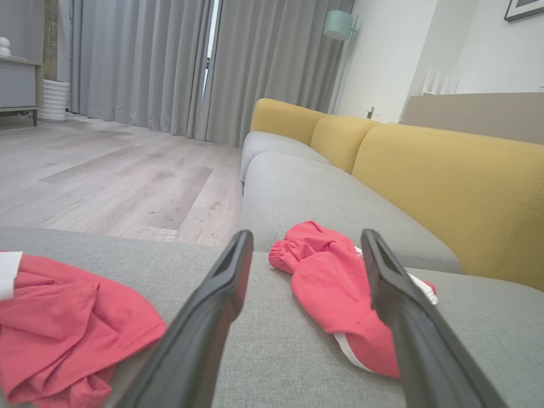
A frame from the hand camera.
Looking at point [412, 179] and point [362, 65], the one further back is point [362, 65].
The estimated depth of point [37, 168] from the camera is 156 cm.
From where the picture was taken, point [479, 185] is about 73 cm away.
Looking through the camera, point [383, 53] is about 221 cm away.
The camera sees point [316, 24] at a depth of 324 cm.
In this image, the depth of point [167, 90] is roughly 333 cm.
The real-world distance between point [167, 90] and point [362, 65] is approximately 217 cm.
